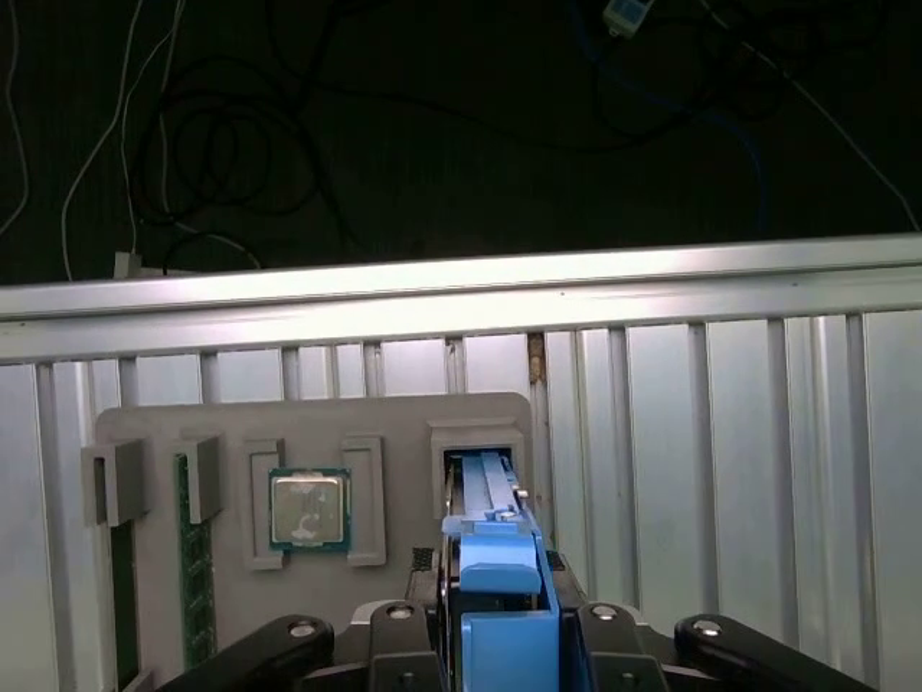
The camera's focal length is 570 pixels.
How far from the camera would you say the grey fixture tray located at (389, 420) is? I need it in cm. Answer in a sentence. The distance from the camera to the grey fixture tray located at (389, 420) is 26.8 cm.
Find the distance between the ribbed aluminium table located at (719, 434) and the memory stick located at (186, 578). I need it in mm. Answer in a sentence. The ribbed aluminium table located at (719, 434) and the memory stick located at (186, 578) are 255 mm apart.
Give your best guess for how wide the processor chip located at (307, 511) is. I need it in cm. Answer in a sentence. For the processor chip located at (307, 511), the width is 3.6 cm.
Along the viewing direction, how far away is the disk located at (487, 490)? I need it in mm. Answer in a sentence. The disk located at (487, 490) lies at roughly 183 mm from the camera.
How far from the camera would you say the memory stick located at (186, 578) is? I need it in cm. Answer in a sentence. The z-distance from the camera to the memory stick located at (186, 578) is 24.3 cm.
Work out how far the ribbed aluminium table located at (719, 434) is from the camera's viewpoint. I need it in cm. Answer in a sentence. The estimated depth of the ribbed aluminium table located at (719, 434) from the camera is 28.0 cm.
